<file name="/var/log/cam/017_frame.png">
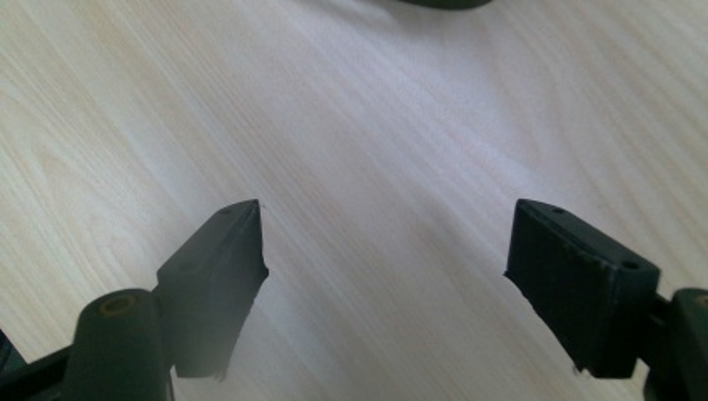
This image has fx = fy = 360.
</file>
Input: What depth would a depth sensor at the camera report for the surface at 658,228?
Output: 14.9 cm
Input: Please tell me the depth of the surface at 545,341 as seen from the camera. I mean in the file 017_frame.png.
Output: 15.4 cm
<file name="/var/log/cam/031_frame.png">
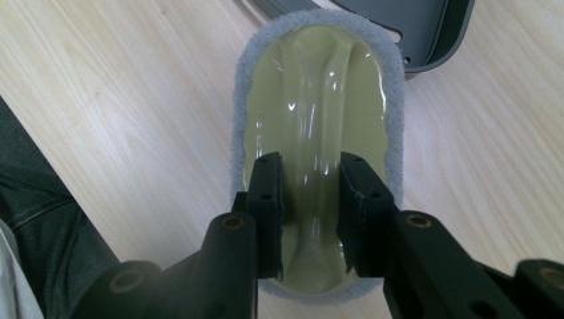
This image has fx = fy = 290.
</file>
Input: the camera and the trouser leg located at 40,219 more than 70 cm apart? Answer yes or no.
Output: No
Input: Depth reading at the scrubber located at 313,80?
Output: 9.6 cm
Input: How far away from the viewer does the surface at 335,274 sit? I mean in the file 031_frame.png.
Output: 9.9 cm
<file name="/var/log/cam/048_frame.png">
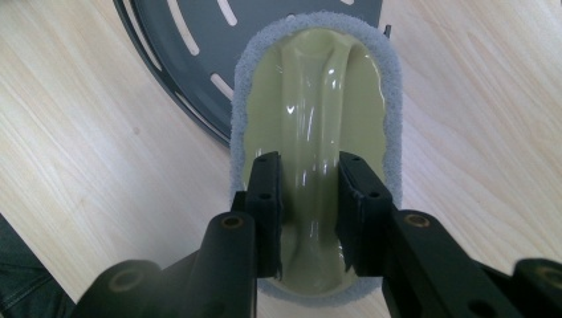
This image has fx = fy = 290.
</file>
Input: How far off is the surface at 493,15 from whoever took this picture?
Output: 23.3 cm
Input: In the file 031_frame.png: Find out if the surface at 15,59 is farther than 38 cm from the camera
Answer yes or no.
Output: No
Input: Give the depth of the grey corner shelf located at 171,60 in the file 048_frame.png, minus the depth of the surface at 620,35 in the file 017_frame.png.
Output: 9.8 cm
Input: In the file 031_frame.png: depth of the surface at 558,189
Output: 20.2 cm
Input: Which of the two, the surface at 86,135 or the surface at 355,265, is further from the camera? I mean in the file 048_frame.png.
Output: The surface at 86,135
